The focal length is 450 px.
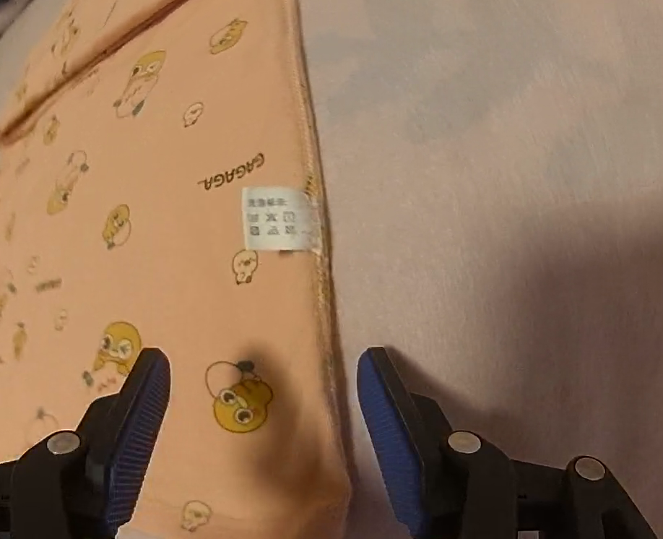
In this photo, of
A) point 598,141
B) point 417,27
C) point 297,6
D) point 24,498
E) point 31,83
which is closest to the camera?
point 24,498

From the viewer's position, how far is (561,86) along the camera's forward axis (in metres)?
0.079

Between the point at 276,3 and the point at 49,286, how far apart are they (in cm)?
15.6

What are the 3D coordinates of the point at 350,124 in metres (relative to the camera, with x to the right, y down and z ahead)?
(0.005, -0.035, 0.104)

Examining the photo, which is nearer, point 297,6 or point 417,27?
point 417,27

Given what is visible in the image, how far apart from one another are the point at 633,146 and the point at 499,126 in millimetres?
29

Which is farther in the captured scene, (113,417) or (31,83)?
(31,83)

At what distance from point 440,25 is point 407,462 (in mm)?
97

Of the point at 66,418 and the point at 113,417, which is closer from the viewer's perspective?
the point at 113,417

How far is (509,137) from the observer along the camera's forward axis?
8.3cm

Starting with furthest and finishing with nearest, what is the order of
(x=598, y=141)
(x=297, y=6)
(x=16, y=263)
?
(x=16, y=263) > (x=297, y=6) > (x=598, y=141)

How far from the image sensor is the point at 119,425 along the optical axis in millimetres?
72

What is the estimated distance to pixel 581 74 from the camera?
0.252 feet

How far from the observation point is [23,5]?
46.0 centimetres

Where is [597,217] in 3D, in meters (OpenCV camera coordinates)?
(0.050, -0.008, 0.072)

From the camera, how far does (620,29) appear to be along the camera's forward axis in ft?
0.239

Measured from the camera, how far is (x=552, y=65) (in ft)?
0.264

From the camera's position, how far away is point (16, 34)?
1.407 ft

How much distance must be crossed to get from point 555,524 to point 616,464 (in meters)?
0.018

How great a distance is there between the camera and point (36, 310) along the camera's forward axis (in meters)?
0.176

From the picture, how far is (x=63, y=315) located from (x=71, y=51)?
185 millimetres

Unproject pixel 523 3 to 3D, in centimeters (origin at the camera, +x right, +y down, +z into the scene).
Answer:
(4.9, -6.2, 8.6)

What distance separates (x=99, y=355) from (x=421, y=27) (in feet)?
0.485
